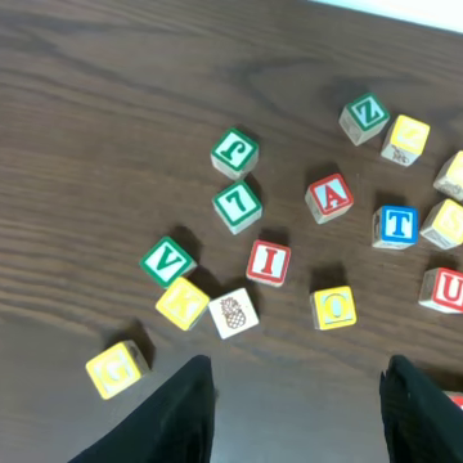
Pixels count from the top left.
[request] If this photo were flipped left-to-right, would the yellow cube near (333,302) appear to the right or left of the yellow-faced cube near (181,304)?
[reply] Left.
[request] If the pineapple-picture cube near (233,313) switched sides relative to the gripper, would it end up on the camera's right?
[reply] Yes.
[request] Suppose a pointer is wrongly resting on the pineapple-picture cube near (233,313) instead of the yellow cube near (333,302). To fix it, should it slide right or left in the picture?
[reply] Right.
